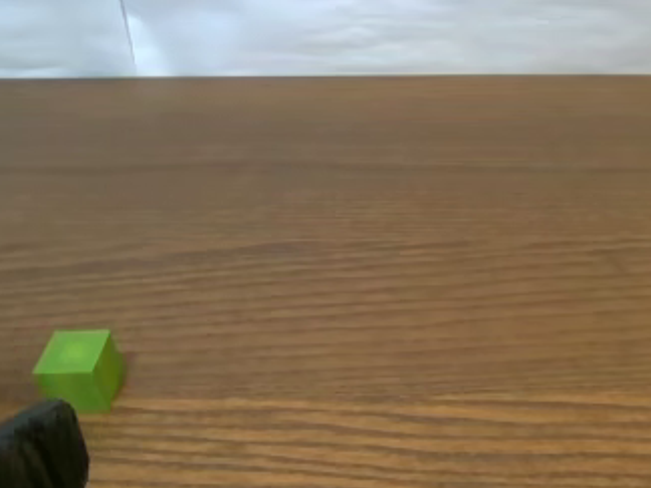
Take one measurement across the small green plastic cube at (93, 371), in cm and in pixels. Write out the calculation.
Actual size ≈ 3.6 cm
Edges: (47, 348), (119, 384)
Size in the image = √((119 - 47)² + (384 - 348)²) = 80 px
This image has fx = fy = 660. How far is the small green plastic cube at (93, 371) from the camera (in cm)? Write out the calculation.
Distance from the camera = focal length × actual size / size in the image = 660 × 3.6 / 80 = 29.7 cm
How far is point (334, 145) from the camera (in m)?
0.506
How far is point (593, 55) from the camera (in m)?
0.609
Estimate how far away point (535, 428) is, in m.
0.292
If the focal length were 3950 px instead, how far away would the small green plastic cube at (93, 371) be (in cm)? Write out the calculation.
Distance from the camera = focal length × actual size / size in the image = 3950 × 3.6 / 80 = 177.8 cm
